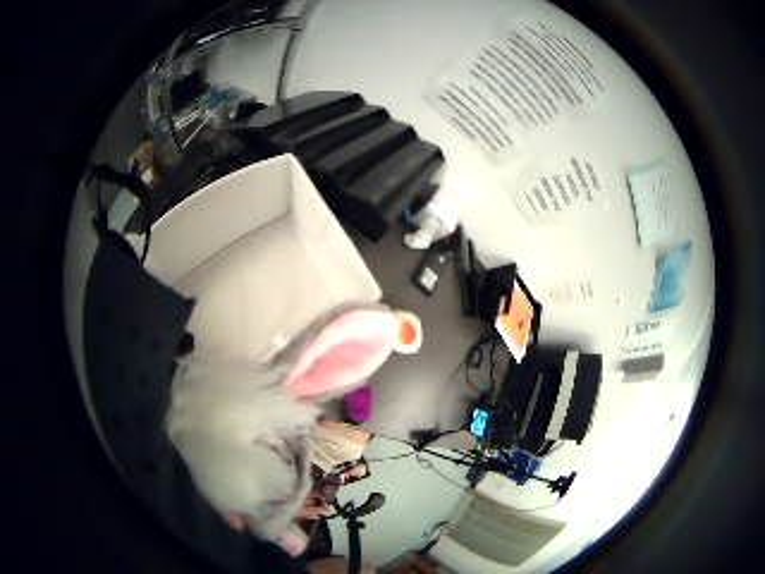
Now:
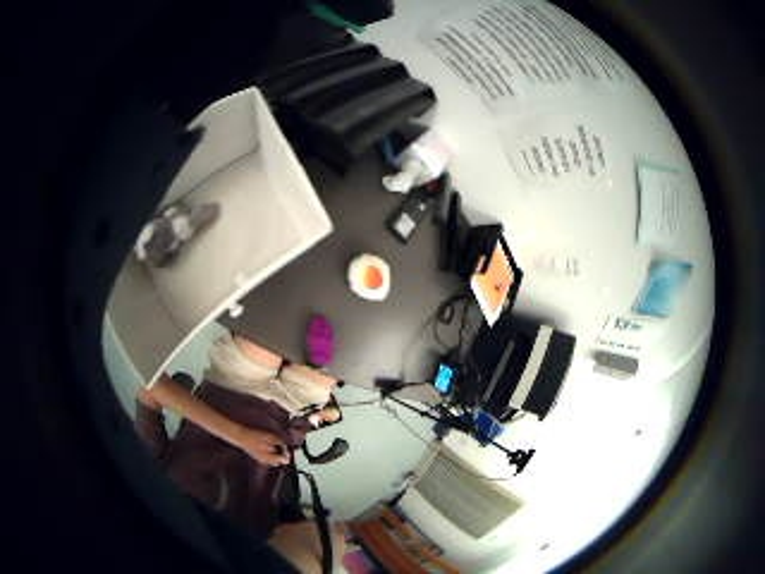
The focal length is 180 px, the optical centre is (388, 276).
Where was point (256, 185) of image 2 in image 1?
[293, 249]
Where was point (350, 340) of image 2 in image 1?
[386, 395]
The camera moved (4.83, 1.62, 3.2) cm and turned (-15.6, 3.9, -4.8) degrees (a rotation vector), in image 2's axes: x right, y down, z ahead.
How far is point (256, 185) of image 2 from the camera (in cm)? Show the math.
In image 1: (293, 249)
Lens distortion: too large to triangulate
Depth ~ 31.2 cm
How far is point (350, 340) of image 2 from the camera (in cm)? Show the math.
In image 1: (386, 395)
Lens distortion: too large to triangulate
Depth ~ 49.4 cm
